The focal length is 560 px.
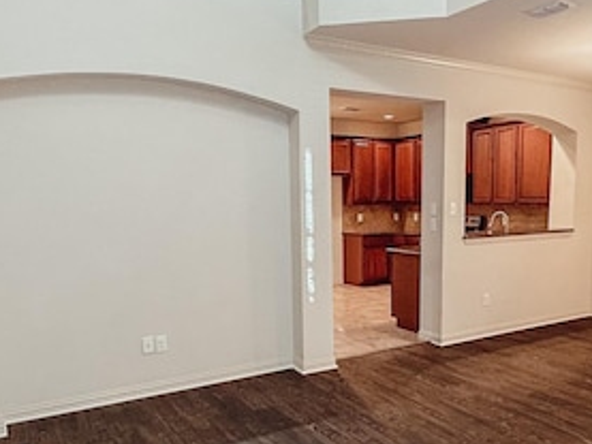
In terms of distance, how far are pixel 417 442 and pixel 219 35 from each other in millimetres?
3034

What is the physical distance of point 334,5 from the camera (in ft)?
13.5

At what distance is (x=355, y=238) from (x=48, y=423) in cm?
594

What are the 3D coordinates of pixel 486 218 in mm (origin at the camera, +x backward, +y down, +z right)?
(-7517, -13, 2692)

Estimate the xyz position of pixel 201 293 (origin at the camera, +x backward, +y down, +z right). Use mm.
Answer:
(-4300, 570, -670)

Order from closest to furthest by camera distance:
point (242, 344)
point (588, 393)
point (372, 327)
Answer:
1. point (588, 393)
2. point (242, 344)
3. point (372, 327)

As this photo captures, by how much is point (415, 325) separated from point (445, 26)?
2.98 m

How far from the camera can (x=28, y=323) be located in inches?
149

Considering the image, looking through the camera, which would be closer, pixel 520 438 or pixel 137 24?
pixel 520 438

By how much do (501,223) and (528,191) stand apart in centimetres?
54

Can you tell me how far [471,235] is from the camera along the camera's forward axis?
542cm

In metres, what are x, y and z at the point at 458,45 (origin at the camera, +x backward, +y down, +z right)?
(-4.59, -1.41, 1.36)

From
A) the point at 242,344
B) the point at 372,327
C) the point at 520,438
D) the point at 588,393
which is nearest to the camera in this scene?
the point at 520,438

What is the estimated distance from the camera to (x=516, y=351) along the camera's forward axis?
4860 millimetres

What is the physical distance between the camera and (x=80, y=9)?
12.3ft

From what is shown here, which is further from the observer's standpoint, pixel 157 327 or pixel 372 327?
pixel 372 327

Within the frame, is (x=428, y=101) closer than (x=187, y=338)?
No

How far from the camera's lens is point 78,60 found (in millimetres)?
3711

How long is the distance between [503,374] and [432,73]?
2.68 metres

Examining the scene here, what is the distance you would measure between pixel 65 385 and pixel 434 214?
10.9ft

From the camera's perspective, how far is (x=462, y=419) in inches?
134

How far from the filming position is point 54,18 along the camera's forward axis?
3.68 meters

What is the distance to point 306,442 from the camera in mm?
3194
